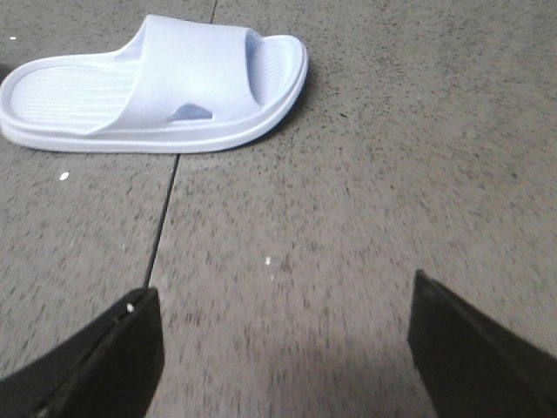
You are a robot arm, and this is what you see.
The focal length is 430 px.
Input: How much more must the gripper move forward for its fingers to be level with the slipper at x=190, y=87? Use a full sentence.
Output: The remaining forward travel before the fingers are even with the slipper at x=190, y=87 is 21.0 centimeters.
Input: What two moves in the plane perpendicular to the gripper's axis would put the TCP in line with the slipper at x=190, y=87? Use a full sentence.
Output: Aligning the claw with the slipper at x=190, y=87 in the end effector's frame takes 6.4 centimeters to the left and 3.8 centimeters up.
